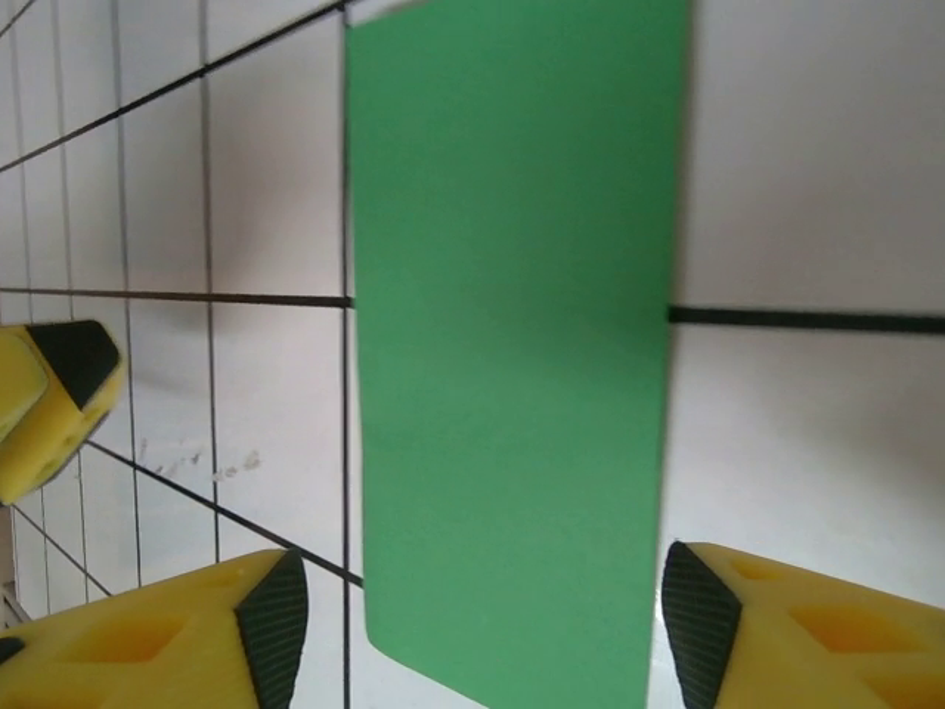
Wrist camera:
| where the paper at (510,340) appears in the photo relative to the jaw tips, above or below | above |
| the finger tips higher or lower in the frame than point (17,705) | higher |
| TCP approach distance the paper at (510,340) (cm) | 7.7 |
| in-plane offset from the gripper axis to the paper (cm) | 0.8 to the right / 0.6 up |
